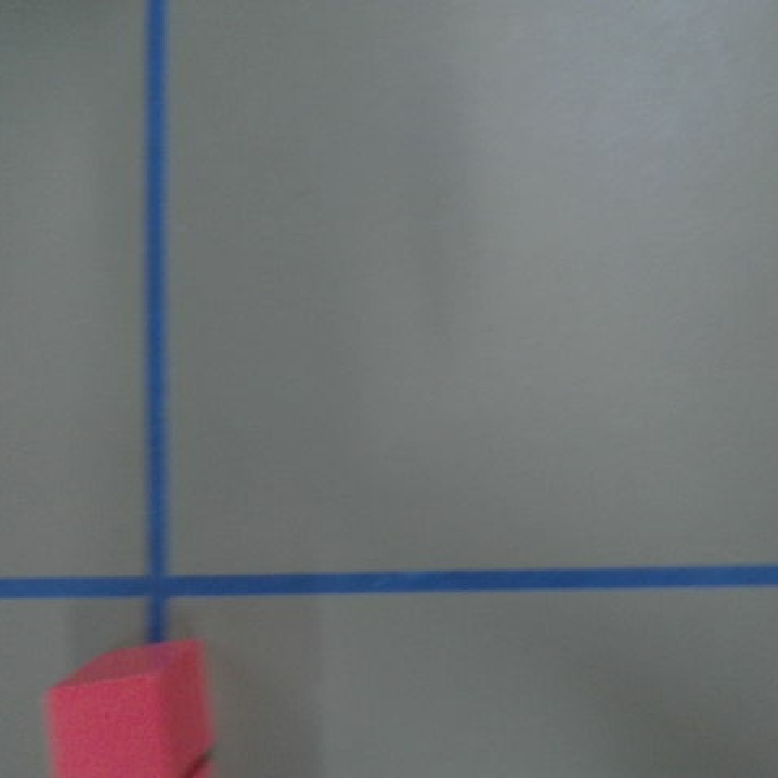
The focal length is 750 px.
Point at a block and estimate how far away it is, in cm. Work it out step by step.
Pixel: (128, 713)
Edges: (44, 709), (208, 709)
Size in pixels = 208 - 44 = 164 px
True size ≈ 7.1 cm
Distance from the camera = focal length · true size / size in pixels = 750 · 7.1 / 164 = 32.5 cm
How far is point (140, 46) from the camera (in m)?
0.368
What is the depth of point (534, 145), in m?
0.359
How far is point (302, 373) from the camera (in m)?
0.362
